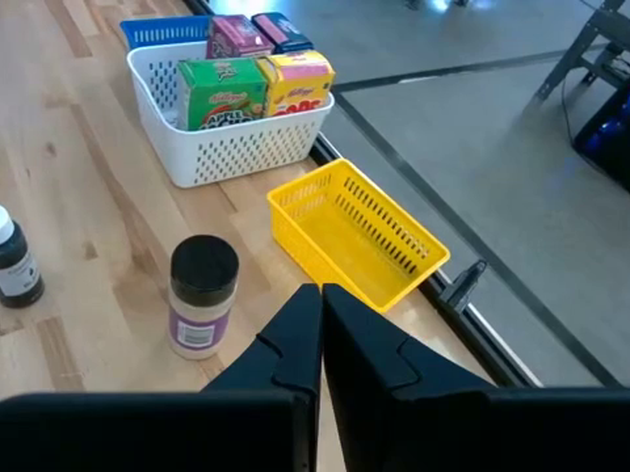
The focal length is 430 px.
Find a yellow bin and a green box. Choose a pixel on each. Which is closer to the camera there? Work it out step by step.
Yellow bin: at (362, 248), depth ~ 45.4 cm
Green box: at (222, 84), depth ~ 37.6 cm
Depths: 37.6 < 45.4
Closer: green box
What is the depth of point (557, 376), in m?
1.374
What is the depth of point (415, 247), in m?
0.418
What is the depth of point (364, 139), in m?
1.948
